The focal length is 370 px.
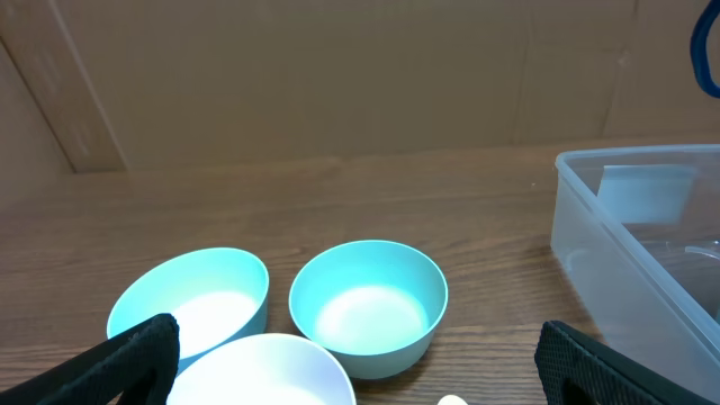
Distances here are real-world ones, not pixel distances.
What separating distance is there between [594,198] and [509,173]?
0.857 feet

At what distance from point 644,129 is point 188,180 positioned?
741 millimetres

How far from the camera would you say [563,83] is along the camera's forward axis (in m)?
0.552

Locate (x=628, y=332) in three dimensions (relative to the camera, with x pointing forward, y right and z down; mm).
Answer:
(243, 179, 86)

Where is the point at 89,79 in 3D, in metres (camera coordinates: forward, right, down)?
(0.555, -0.418, -0.191)

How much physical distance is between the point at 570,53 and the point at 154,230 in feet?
2.055

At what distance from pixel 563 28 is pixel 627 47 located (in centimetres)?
10.4

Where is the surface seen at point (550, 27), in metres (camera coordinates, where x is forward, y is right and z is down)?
(0.511, 0.267, -0.249)

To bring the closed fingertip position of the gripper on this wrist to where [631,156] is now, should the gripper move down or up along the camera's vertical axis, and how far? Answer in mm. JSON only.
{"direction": "up", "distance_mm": 76}

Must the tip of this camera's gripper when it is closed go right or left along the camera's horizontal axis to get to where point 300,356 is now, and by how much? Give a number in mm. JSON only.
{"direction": "left", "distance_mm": 39}

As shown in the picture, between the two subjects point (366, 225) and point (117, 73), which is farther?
point (117, 73)

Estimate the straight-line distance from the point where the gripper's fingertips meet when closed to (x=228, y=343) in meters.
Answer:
0.176

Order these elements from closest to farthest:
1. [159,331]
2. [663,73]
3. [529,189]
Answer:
[159,331], [529,189], [663,73]

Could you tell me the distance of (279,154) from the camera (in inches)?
24.24

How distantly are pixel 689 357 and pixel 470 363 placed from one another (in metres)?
0.126

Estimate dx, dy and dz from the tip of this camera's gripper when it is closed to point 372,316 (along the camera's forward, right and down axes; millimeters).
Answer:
(216, 11, 62)

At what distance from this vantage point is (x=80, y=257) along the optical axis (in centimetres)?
42.3

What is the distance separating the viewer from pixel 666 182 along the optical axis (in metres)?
0.333

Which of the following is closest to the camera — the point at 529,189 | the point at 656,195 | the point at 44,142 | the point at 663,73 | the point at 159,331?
the point at 159,331

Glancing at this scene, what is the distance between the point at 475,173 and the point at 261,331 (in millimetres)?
364

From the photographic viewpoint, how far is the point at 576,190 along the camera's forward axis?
0.930 feet

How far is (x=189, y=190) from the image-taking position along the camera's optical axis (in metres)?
0.552

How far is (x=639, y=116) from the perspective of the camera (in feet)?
1.897

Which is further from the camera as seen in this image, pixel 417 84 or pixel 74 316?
pixel 417 84

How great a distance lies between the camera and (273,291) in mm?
349

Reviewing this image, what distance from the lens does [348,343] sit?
289mm

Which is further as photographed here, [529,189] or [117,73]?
[117,73]
